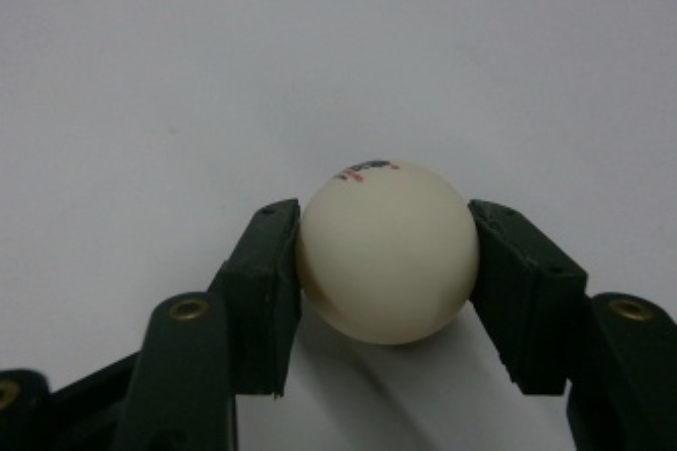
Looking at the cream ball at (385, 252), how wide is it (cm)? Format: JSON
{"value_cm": 3}
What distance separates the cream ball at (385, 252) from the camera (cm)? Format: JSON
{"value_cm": 7}
